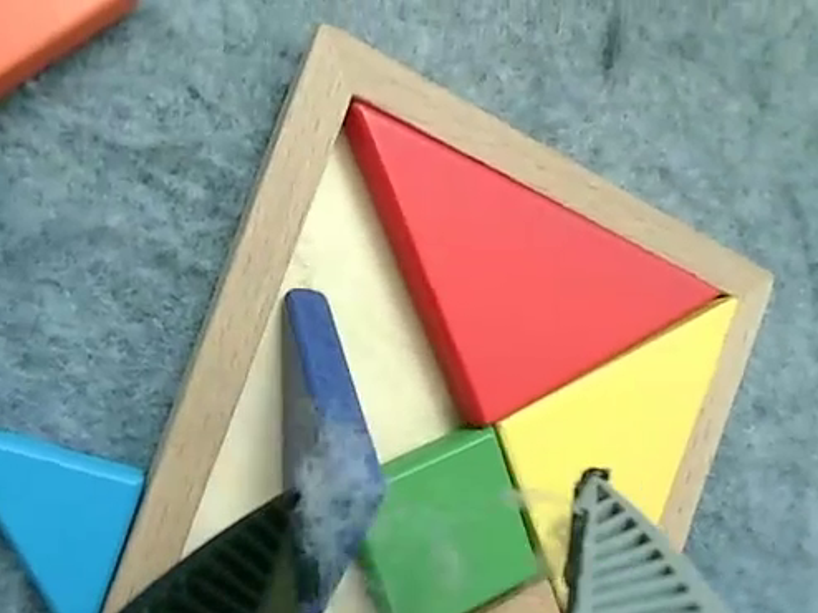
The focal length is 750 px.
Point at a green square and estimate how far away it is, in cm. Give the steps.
Position in the image: (449, 527)
Opposite edges: (404, 454), (477, 608)
Span in the image = √((477 - 404)² + (608 - 454)²) = 170 px
True span ≈ 3.7 cm
Depth = focal length · true span / span in the image = 750 · 3.7 / 170 = 16.3 cm
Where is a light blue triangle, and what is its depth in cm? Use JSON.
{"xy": [52, 502], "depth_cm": 13.0}
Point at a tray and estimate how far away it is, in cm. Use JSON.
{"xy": [244, 270], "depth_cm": 14.0}
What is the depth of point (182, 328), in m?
0.145
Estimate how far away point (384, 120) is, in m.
0.147
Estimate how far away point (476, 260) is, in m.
0.156
